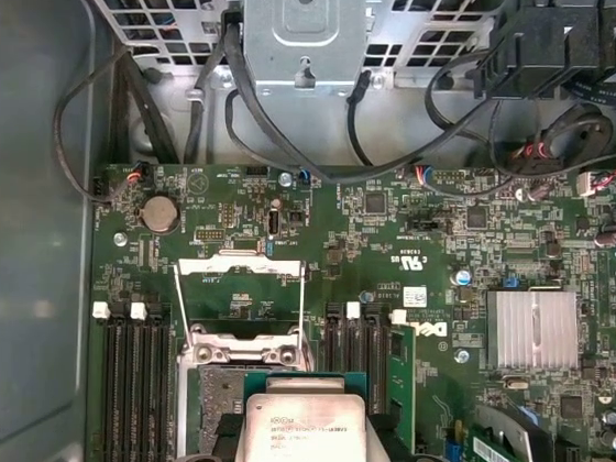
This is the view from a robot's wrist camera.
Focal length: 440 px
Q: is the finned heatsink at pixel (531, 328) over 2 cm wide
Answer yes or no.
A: Yes
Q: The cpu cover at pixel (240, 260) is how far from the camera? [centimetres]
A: It's about 24.6 cm away.
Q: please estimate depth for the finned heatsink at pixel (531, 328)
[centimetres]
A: Close to 23.3 cm.
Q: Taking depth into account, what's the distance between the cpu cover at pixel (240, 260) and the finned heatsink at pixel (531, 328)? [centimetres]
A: ~16.2 cm
